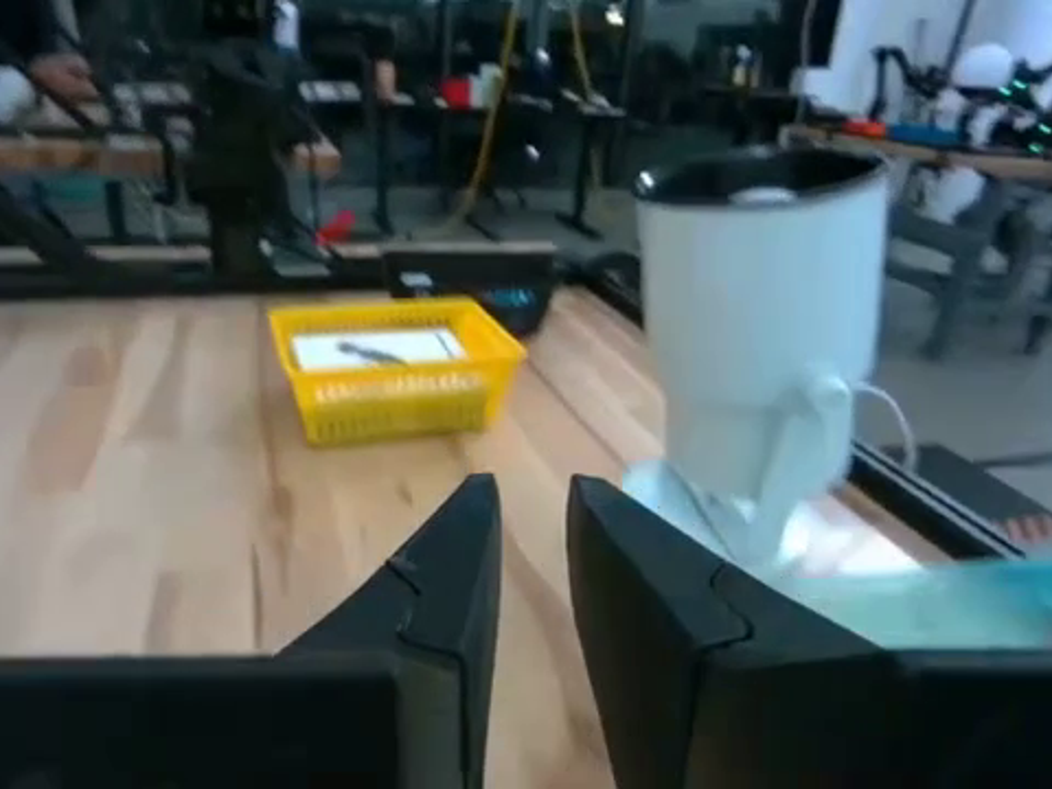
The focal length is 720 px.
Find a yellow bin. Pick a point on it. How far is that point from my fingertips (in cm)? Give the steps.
Where the fingertips would meet: pixel (546, 511), depth ≈ 10.9 cm
Yellow bin: pixel (386, 402), depth ≈ 44.2 cm
Ahead = object depth - fingertip depth = 44.2 - 10.9 = 33.3 cm
Right of the fingertips ≈ -6.6 cm
Down from the fingertips ≈ -1.1 cm
Total distance = sqrt(ahead^2 + right^2 + down^2) = sqrt(33.3^2 + (-6.6)^2 + (-1.1)^2) = 34.0 cm
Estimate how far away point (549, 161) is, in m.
4.397
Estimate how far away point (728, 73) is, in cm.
409.8
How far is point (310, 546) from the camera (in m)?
0.360
